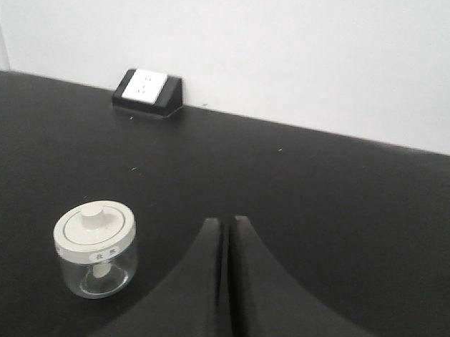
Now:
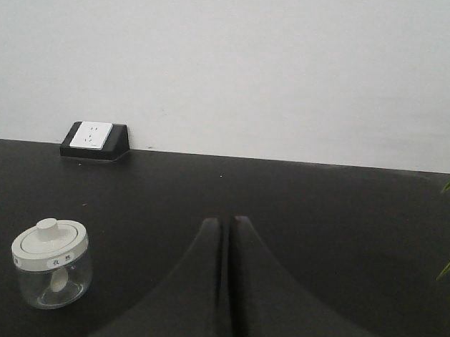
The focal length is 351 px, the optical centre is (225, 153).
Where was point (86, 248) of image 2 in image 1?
[132, 239]
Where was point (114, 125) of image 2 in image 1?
[169, 77]
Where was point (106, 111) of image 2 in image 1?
[162, 61]
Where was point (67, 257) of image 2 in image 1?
[112, 251]
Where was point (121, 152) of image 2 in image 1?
[175, 108]
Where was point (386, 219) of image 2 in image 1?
out of view
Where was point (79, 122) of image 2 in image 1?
[133, 70]
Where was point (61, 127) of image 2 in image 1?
[115, 72]
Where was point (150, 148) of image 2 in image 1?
[205, 105]
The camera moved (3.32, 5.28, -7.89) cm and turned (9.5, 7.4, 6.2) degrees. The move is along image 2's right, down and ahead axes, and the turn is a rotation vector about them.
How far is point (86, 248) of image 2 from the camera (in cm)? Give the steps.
Same point in image 1: (132, 239)
Lens distortion: small
Corrected for the turn = (132, 239) rotated by (-9.5, -7.4, -6.2) degrees = (88, 323)
Disparity in y = 323 − 248 = 75 px
Pixels from centre = 323 − 153 = 170 px
Depth = (focal length × move down − pixels from centre × move ahead) / disparity = (351 × 5.28 − 170 × (-7.89)) / 75 = (1853.28 − (-1341.3)) / 75 = 3194.58 / 75 = 42.6 cm
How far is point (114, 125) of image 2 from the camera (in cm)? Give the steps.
Same point in image 1: (169, 77)
Lens distortion: small
Corrected for the turn = (169, 77) rotated by (-9.5, -7.4, -6.2) degrees = (118, 144)
Disparity in y = 144 − 125 = 19 px
Pixels from centre = 144 − 153 = -9 px
Depth = (focal length × move down − pixels from centre × move ahead) / disparity = (351 × 5.28 − (-9) × (-7.89)) / 19 = (1853.28 − 71.01) / 19 = 1782.27 / 19 = 93.8 cm
